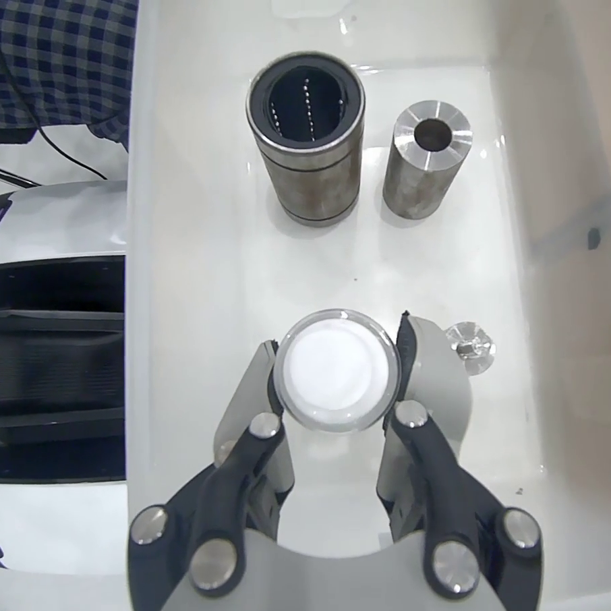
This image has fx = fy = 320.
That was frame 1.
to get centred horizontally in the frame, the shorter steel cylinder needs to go left.
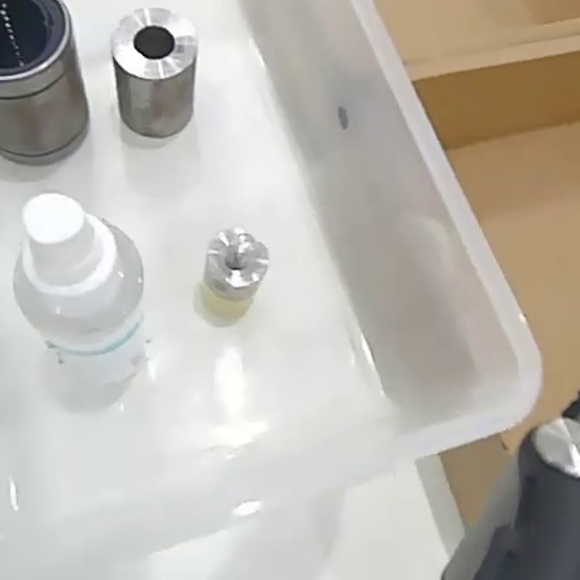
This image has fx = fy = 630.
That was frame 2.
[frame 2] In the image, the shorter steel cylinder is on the left.
